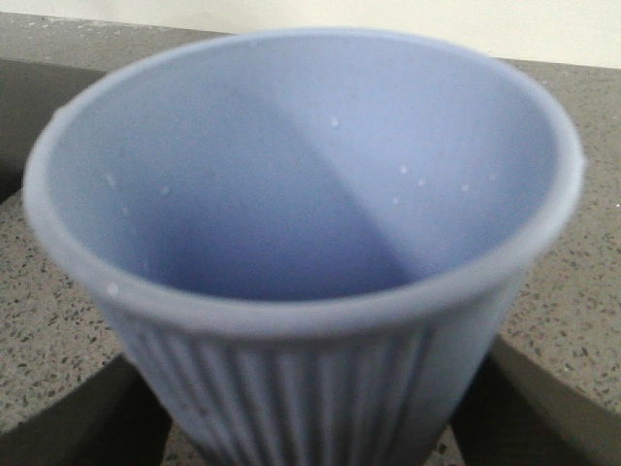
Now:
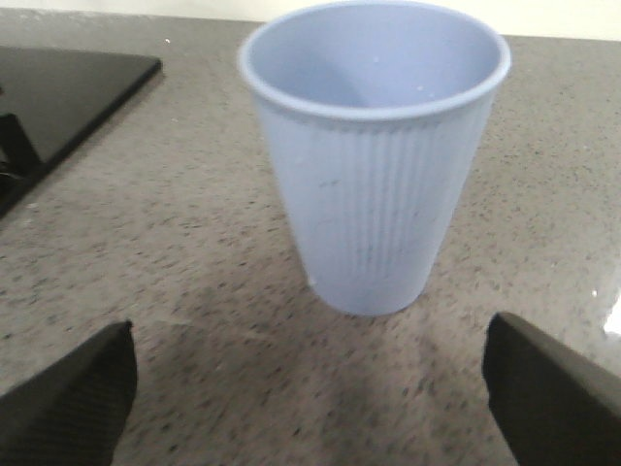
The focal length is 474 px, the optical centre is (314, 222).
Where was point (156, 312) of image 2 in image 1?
out of view
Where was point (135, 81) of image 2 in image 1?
hidden
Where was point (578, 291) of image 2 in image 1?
out of view
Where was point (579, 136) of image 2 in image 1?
out of view
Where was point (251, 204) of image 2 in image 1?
hidden
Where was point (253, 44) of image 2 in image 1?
[71, 119]
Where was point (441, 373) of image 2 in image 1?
out of view
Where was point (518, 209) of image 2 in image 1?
[584, 350]
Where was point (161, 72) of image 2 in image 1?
hidden
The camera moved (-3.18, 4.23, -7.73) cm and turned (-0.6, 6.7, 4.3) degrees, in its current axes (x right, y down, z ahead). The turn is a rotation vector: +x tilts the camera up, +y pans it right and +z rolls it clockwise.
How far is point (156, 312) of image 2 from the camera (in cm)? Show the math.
In image 1: out of view, so can't triangulate
Depth: about 21.0 cm
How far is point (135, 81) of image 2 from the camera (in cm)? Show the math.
In image 1: hidden, so can't triangulate
Depth: about 35.8 cm
